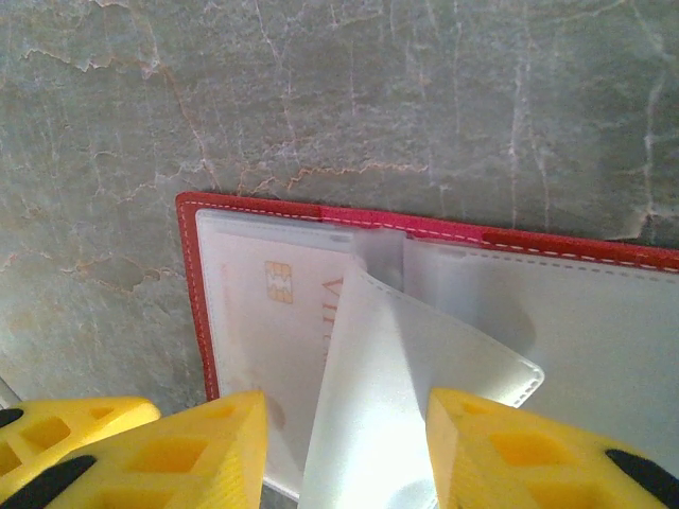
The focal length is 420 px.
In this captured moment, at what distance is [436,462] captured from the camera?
0.281 ft

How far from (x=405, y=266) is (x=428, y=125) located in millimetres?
32

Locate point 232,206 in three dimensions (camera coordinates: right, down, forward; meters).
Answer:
(-0.035, -0.014, 0.129)

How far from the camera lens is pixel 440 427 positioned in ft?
0.27

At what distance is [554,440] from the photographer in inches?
2.66

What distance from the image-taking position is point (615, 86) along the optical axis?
0.227 ft

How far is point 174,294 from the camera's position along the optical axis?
6.53 inches

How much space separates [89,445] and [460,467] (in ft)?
0.20

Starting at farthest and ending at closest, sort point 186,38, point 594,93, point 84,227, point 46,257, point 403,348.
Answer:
point 46,257 → point 84,227 → point 186,38 → point 403,348 → point 594,93

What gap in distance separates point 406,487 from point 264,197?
0.09 m

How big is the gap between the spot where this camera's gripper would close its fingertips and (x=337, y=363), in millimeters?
15

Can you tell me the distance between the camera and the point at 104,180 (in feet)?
0.57

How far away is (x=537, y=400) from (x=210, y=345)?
10.8 cm

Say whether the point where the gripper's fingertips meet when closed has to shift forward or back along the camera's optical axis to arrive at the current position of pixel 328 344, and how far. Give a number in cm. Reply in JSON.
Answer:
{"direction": "forward", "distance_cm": 2.1}

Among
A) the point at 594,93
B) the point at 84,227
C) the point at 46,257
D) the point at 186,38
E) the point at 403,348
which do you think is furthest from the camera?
the point at 46,257

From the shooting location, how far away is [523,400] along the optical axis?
8.9 centimetres

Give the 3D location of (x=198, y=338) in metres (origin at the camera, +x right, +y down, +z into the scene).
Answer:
(-0.055, 0.034, 0.158)

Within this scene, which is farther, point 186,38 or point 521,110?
point 186,38

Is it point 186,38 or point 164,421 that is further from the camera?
point 186,38

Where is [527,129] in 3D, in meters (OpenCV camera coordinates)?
(0.035, -0.023, 0.079)

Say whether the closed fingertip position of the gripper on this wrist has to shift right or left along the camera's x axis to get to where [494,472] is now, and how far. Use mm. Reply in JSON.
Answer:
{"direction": "right", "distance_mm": 21}

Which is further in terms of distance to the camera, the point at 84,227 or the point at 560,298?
the point at 84,227

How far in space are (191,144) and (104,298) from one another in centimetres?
11.3

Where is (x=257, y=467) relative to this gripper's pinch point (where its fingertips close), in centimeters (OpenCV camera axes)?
(-1.8, 1.0, -0.8)

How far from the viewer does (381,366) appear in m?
0.10

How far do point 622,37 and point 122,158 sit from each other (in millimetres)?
161

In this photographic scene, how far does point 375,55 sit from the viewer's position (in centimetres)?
9.2
